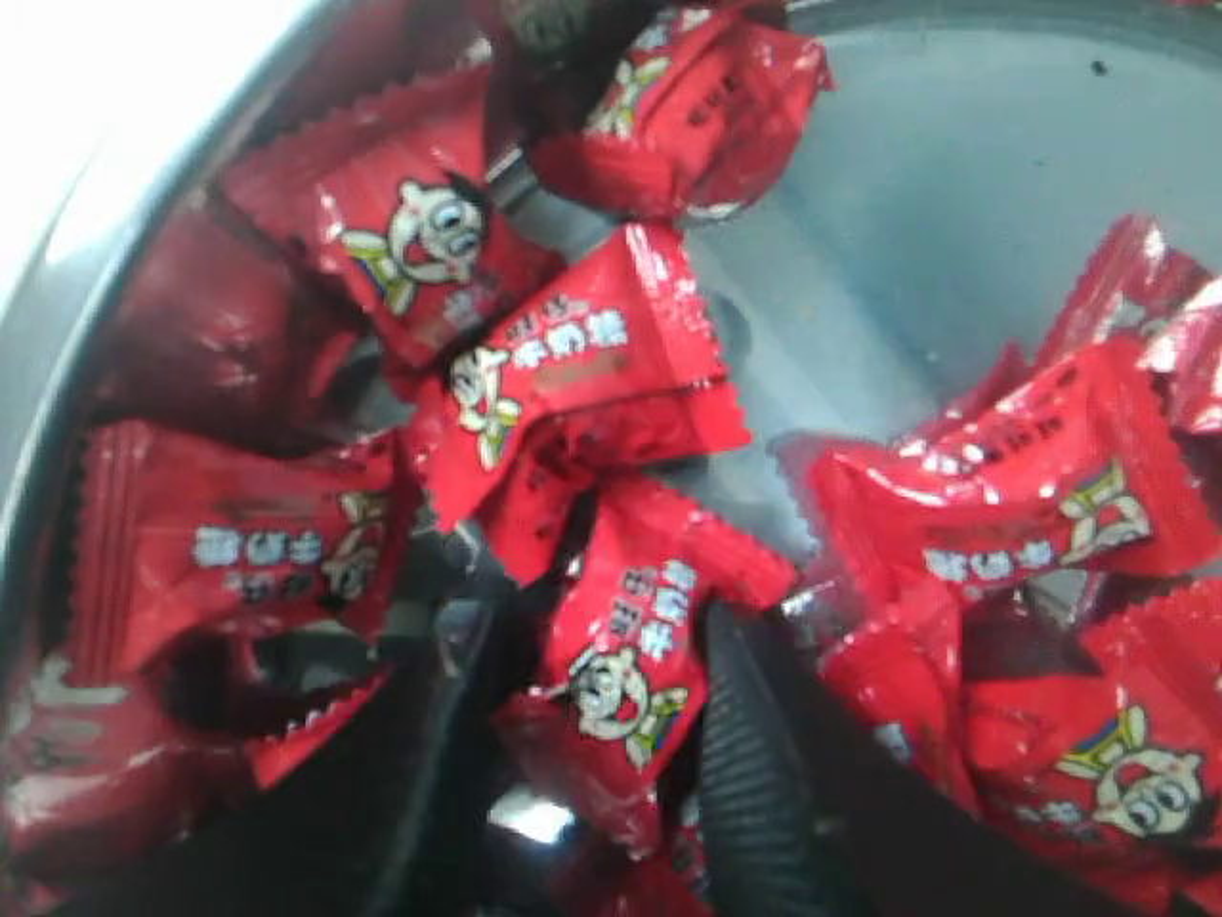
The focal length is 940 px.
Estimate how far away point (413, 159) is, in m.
0.10
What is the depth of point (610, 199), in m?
0.11
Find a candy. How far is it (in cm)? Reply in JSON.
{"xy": [697, 125], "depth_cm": 10.1}
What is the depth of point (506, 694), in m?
0.11
